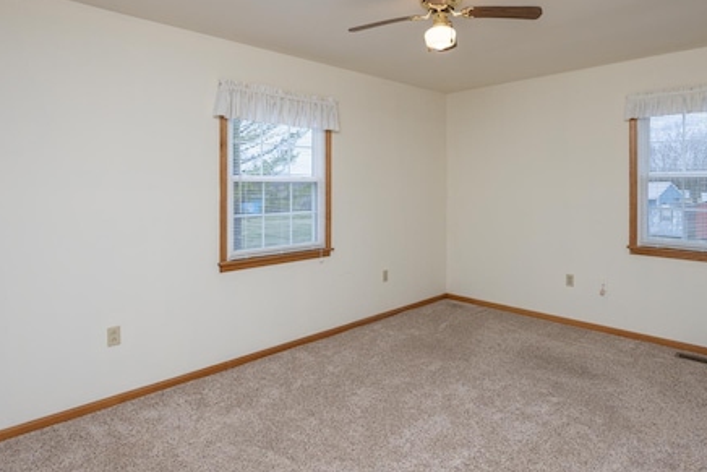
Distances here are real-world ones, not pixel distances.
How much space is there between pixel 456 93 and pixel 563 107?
128cm

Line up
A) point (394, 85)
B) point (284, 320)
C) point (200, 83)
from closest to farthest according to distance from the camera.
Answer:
point (200, 83) → point (284, 320) → point (394, 85)

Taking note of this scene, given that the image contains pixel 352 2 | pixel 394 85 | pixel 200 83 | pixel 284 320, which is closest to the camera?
pixel 352 2

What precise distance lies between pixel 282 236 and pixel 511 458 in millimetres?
2439

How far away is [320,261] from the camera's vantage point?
4247mm

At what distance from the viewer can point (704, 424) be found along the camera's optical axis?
256cm

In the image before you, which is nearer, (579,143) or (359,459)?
(359,459)

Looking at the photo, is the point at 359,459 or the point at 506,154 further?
the point at 506,154

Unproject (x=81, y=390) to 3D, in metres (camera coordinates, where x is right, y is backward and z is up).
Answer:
(-1.63, -2.96, -0.93)

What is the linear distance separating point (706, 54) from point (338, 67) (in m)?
2.97

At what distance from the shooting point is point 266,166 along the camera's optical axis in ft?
12.6

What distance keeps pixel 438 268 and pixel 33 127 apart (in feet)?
13.2

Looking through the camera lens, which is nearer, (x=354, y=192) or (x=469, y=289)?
(x=354, y=192)

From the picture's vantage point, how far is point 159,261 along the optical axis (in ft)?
10.7

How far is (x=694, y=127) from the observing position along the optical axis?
3.61 m

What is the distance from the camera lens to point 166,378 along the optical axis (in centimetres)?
331

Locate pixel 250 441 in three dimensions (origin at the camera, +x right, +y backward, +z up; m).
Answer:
(-0.54, -2.56, -1.09)

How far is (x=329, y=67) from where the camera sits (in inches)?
165

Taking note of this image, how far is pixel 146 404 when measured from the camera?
306 centimetres

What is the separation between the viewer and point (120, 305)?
3.10 metres

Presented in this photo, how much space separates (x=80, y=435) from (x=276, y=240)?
1.86 meters

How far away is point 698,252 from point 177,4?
13.7ft

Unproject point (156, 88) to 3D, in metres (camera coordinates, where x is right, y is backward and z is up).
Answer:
(-1.29, -3.18, 0.97)
